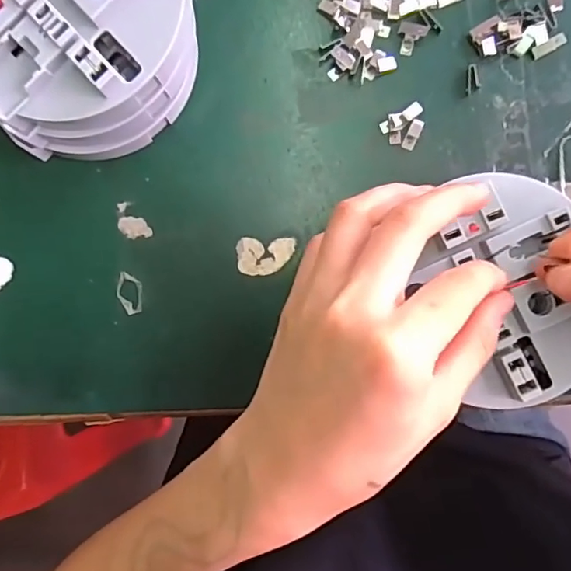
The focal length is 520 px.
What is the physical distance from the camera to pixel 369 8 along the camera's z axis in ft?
0.831

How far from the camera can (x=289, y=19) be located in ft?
0.835

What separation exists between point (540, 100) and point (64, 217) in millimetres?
240

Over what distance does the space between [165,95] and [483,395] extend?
19.6 centimetres

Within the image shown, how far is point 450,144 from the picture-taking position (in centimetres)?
25.6

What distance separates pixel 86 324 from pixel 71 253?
0.037 m

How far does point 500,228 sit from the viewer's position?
23.4 cm

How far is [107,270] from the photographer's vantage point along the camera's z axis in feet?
0.825

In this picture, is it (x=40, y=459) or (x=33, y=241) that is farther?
(x=40, y=459)

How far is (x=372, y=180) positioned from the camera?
0.257m

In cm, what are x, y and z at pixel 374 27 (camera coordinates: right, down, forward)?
(4.3, -12.6, 25.3)

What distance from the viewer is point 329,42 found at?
253 millimetres

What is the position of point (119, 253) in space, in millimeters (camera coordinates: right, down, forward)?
(-82, -16, 252)

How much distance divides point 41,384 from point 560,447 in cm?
38.1

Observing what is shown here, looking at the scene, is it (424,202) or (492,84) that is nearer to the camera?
(424,202)

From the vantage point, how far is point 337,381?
18.2 centimetres

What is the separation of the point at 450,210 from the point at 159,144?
0.141 meters

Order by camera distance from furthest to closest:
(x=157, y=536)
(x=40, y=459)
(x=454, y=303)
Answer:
1. (x=40, y=459)
2. (x=157, y=536)
3. (x=454, y=303)

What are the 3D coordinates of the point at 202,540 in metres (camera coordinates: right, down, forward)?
(-0.035, 0.105, 0.219)

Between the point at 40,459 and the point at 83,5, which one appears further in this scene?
the point at 40,459

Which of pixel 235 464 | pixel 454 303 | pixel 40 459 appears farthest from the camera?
pixel 40 459

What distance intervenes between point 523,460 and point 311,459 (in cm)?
25.0

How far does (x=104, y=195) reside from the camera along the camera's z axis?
25.3 cm
